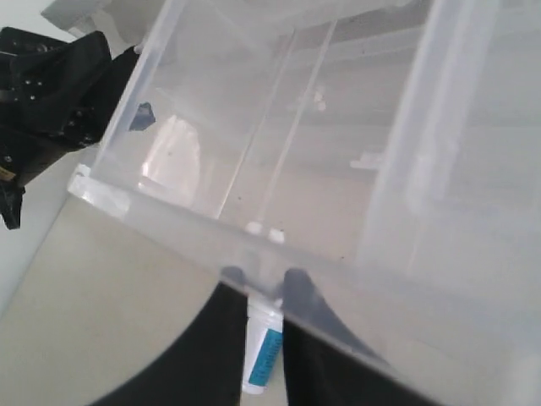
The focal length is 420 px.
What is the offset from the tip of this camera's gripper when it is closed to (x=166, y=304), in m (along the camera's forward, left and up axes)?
(0.339, 0.112, -0.099)

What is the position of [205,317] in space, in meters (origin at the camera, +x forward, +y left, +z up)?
(0.088, 0.013, -0.028)

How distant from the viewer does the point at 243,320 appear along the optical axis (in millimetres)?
98

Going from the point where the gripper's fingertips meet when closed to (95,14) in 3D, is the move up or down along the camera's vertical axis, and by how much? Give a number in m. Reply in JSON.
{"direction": "up", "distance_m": 0.144}

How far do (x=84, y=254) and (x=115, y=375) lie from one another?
28.5cm

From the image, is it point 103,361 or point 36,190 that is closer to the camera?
point 103,361

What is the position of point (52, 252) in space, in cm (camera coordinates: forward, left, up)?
(80.5, 41.4, -12.8)

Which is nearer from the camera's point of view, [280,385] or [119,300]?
[280,385]

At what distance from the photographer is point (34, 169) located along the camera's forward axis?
0.34m

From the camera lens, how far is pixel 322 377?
0.07m

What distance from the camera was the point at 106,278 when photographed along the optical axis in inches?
23.34

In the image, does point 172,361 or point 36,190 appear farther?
point 36,190

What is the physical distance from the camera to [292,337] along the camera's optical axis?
0.312 ft

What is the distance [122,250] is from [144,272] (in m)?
0.09

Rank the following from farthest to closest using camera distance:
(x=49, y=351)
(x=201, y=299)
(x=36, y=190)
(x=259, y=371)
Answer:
(x=36, y=190) → (x=49, y=351) → (x=201, y=299) → (x=259, y=371)

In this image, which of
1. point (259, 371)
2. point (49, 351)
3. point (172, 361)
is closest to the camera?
point (172, 361)

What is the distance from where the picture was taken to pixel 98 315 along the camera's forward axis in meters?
0.56

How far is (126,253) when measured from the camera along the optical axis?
0.59m

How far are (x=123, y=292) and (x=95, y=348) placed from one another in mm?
72

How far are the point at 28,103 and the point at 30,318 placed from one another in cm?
57.2

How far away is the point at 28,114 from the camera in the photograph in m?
0.28

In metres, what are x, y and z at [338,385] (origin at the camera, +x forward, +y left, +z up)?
(0.065, -0.011, -0.031)

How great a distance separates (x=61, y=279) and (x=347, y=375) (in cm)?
74.5

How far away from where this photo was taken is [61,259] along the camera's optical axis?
755 millimetres

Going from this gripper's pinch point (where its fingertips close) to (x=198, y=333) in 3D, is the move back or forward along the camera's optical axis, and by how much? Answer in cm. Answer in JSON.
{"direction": "back", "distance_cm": 3.9}

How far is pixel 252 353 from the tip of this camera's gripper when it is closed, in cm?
21.5

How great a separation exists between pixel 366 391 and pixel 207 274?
0.39 meters
